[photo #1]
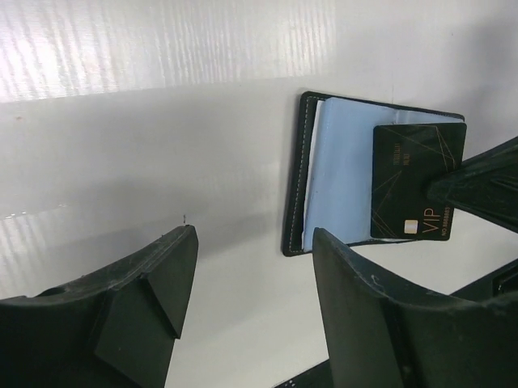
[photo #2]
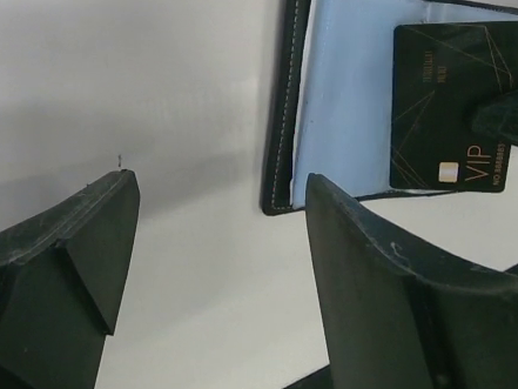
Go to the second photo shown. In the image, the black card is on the right.
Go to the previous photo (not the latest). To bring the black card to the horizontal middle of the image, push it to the left.
